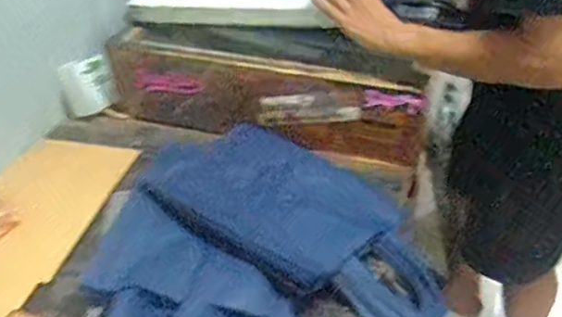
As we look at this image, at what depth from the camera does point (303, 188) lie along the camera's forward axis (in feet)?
3.099

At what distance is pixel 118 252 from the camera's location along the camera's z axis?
907mm

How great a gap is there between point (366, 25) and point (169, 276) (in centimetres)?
49.4

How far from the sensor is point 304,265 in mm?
826

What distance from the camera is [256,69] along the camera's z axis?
3.486 feet

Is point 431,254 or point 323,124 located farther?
point 431,254

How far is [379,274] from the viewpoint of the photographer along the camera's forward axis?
868 mm

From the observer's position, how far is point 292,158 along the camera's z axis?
103.3cm

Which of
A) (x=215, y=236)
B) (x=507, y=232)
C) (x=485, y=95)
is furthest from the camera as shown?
(x=507, y=232)

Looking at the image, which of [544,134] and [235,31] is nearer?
[235,31]

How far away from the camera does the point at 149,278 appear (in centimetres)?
82.3

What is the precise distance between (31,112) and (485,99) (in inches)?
36.52

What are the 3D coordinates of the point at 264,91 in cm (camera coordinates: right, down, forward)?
(-2.9, -11.8, 108.4)

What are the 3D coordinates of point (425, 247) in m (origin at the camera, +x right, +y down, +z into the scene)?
(0.391, 0.242, 1.680)

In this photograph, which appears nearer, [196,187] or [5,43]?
[196,187]

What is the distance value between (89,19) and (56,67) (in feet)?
0.517

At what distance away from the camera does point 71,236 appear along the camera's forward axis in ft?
3.182

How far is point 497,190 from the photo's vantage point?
1.493 meters

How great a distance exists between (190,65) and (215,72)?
1.98 inches

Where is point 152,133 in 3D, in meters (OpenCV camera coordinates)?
(-0.244, -0.046, 1.160)

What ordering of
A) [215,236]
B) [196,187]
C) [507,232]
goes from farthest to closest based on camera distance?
[507,232] > [196,187] > [215,236]

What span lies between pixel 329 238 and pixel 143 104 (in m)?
0.503

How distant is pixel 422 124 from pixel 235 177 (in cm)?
30.7
